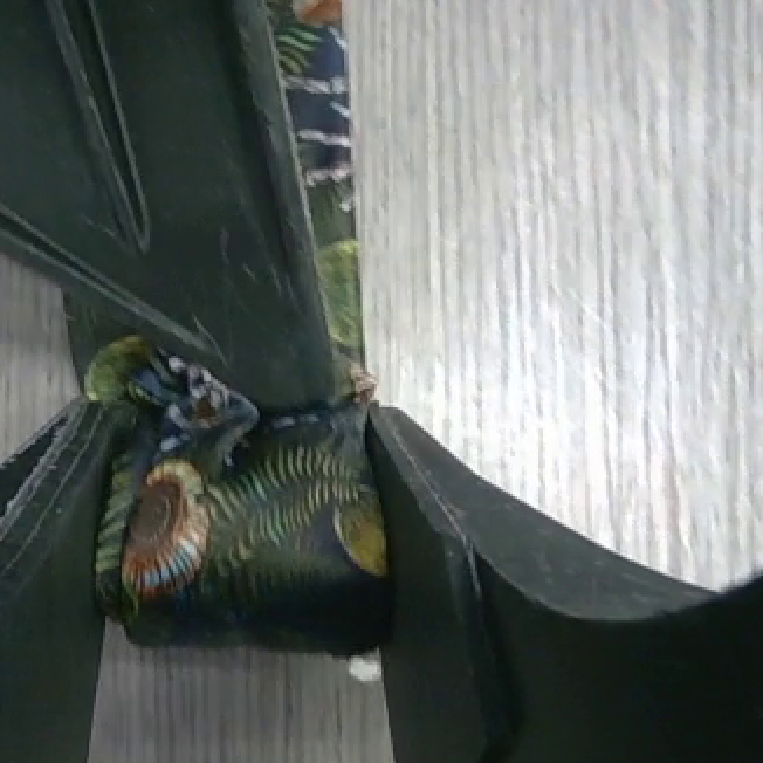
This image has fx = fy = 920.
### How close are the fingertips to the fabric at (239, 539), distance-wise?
approximately 2.9 centimeters

